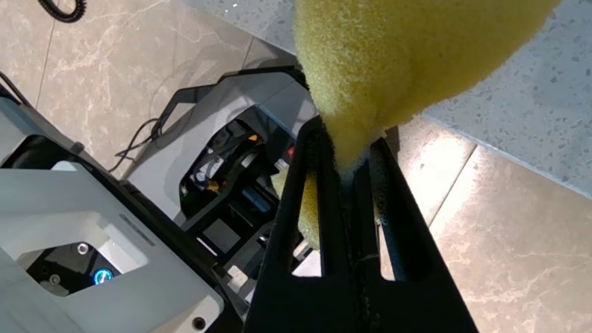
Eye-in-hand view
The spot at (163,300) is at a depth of 0.4 metres.
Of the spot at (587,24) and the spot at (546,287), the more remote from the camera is the spot at (546,287).
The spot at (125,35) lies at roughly 1.5 metres from the camera.
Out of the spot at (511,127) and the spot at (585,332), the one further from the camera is the spot at (585,332).
